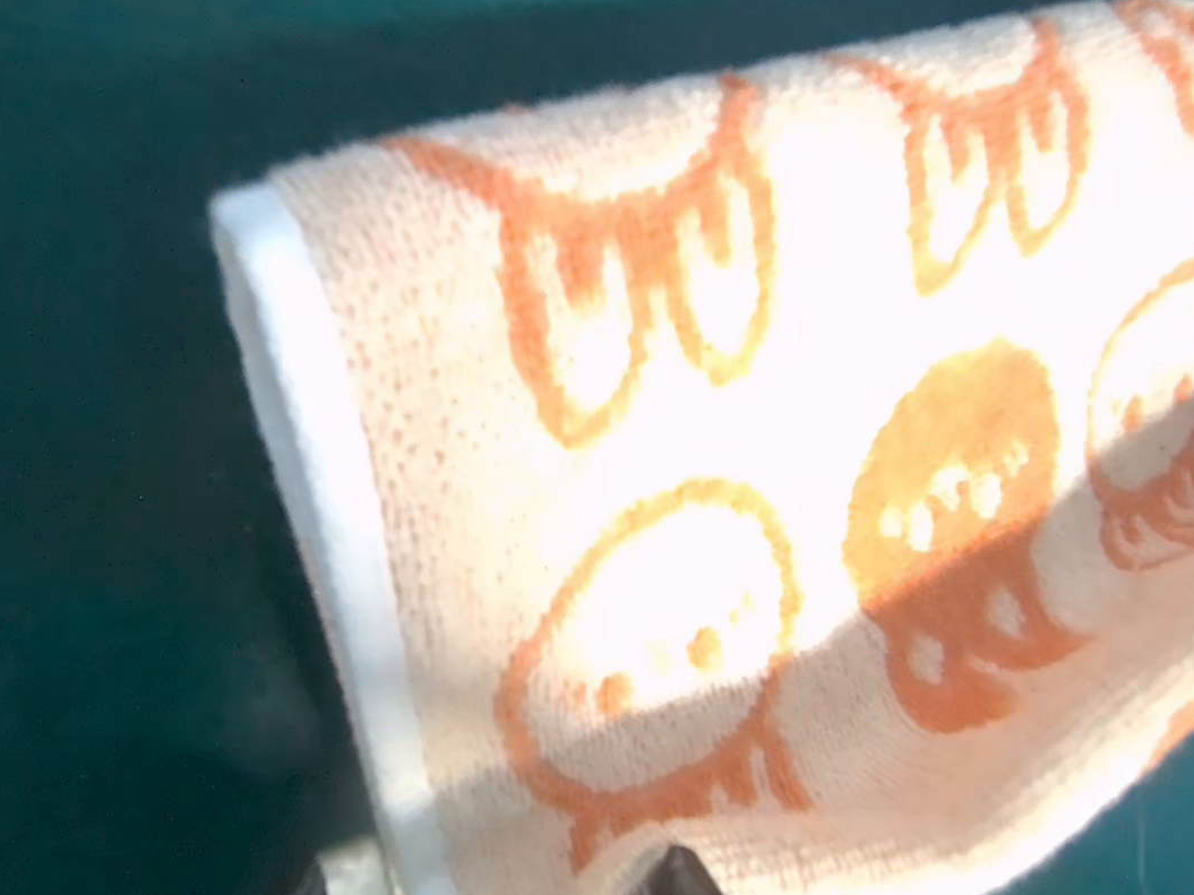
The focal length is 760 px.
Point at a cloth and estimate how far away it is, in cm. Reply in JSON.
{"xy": [847, 413], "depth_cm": 10.6}
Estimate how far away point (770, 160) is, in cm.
9.0
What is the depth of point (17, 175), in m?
0.08
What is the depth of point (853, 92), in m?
0.09
